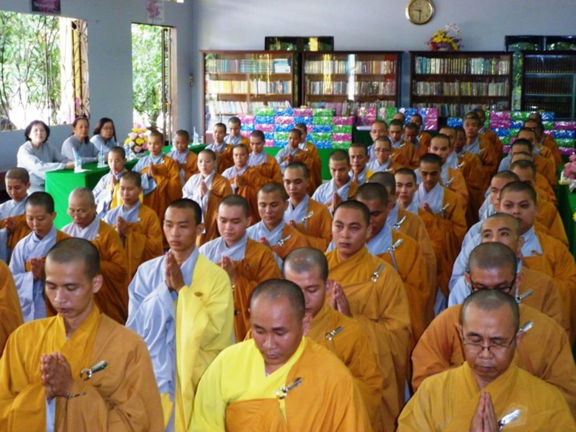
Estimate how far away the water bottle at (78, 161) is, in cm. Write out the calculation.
Edges: (77, 152), (77, 172)
Real size ≈ 19.8 cm
Size in pixels = 172 − 152 = 20 px
Focal length ≈ 1030 px
Depth = focal length × real size / size in pixels = 1030 × 19.8 / 20 = 1019.7 cm
